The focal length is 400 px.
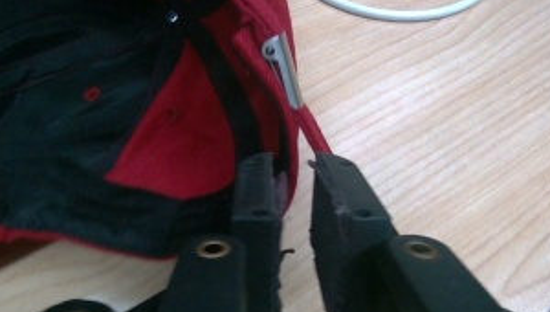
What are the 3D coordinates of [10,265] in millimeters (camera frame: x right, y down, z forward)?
(-107, 44, 153)

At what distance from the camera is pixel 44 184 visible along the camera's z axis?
15.7cm

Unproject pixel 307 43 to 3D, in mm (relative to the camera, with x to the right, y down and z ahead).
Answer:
(18, -63, 228)

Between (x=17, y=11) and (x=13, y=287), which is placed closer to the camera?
(x=13, y=287)

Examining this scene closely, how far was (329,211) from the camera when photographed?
0.285ft

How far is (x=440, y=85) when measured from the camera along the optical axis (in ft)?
0.699

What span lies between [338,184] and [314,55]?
14.5 cm

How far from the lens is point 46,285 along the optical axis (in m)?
0.149

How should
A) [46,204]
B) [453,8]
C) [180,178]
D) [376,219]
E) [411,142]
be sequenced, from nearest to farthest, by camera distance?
[376,219] → [46,204] → [180,178] → [411,142] → [453,8]

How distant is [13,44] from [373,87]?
0.181 meters

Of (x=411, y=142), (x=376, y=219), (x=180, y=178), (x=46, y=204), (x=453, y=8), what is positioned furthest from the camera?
(x=453, y=8)

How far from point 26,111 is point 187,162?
79mm

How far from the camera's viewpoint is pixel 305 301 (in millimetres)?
150

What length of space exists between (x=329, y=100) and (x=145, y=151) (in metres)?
0.094

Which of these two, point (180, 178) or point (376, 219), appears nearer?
point (376, 219)

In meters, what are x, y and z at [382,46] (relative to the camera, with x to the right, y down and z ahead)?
(0.059, -0.061, 0.227)

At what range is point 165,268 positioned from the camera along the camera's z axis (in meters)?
0.154

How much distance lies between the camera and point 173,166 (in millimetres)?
173

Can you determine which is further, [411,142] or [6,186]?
[411,142]

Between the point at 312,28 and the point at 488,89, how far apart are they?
0.327ft

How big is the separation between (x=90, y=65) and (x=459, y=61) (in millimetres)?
193

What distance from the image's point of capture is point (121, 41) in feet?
0.657

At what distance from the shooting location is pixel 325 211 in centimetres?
9.0
